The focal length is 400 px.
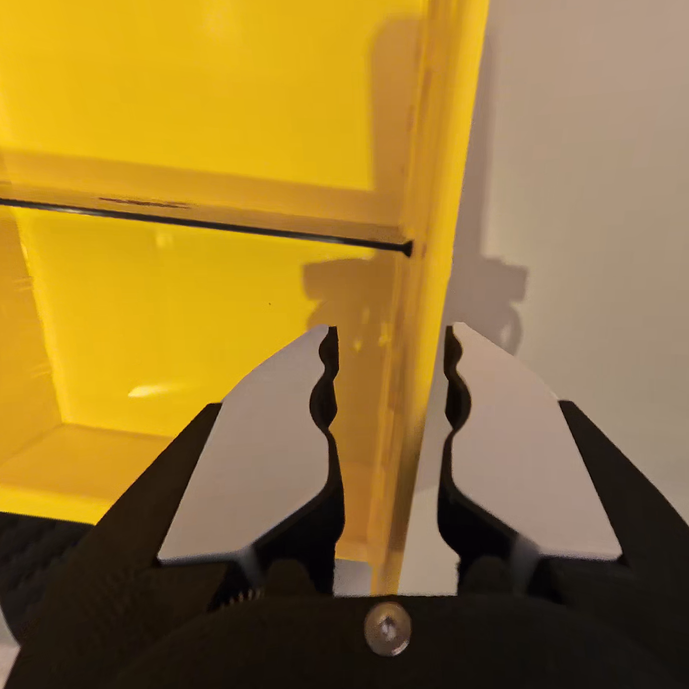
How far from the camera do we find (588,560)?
0.056 metres

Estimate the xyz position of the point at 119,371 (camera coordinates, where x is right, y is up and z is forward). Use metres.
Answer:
(-0.118, -0.015, 0.229)

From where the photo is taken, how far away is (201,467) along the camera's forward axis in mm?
81

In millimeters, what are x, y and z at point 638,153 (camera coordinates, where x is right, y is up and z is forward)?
(122, 79, 151)

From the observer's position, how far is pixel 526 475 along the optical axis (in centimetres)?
7.1

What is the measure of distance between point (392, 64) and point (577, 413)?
148 millimetres

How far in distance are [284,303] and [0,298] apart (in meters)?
0.131

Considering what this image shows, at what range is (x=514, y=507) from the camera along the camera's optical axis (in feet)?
0.214

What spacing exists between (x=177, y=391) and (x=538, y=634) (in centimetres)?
21.3

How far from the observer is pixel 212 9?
0.164 m

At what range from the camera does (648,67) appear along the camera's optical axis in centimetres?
14.1

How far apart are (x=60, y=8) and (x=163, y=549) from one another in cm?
21.3

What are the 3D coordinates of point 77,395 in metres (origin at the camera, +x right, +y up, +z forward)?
(-0.144, -0.029, 0.239)

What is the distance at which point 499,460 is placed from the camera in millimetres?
74

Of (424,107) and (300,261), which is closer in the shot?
(424,107)

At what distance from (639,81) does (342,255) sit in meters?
0.137

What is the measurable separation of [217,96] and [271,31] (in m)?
0.033

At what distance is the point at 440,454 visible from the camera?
0.713 feet

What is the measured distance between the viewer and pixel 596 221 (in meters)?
0.162
